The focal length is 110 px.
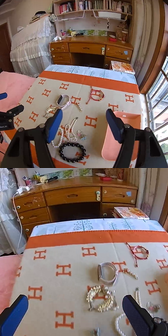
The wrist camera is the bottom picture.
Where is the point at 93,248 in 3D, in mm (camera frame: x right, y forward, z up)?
(33, 388, 12)

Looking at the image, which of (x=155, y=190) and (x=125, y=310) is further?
(x=155, y=190)

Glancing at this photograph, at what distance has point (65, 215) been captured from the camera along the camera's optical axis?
1.164 meters

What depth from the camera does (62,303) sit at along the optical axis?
0.260 metres

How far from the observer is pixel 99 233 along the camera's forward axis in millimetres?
441

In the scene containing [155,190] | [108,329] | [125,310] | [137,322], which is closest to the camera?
[137,322]

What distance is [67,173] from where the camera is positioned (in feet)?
3.762

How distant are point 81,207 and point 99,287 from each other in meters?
0.953

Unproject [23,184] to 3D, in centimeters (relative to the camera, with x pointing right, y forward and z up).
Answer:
(-66.6, 99.1, 80.9)

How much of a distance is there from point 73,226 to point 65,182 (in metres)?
0.735

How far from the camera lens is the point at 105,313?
0.786 feet

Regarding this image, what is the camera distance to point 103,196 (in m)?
0.894

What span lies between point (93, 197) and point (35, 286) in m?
0.873

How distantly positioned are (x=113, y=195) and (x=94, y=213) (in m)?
0.282

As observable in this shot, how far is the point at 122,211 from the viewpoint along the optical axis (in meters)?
0.782

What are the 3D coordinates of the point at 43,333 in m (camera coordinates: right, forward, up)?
(-0.094, 0.206, -0.194)

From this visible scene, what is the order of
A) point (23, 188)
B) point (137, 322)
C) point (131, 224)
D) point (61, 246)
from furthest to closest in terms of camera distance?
point (23, 188) → point (131, 224) → point (61, 246) → point (137, 322)

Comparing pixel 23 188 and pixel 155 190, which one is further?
pixel 23 188

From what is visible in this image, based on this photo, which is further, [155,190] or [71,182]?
[71,182]

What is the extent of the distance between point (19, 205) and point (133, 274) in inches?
42.73

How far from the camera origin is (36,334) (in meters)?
0.201

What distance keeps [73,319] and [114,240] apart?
0.305 meters

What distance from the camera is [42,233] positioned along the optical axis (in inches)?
18.36
